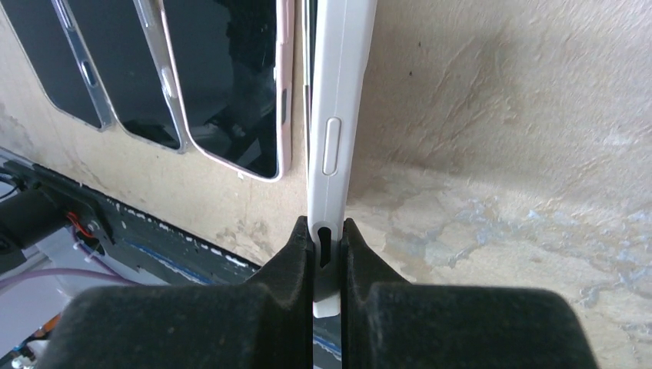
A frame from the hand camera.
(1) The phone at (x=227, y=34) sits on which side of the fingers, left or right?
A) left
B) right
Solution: A
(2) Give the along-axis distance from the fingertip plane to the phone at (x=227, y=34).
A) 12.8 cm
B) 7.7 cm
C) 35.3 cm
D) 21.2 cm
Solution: B
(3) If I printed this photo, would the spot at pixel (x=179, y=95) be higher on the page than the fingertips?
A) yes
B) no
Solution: A
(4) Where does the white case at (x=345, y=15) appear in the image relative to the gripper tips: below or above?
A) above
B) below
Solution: A
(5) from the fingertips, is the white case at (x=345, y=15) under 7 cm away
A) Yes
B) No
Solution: B
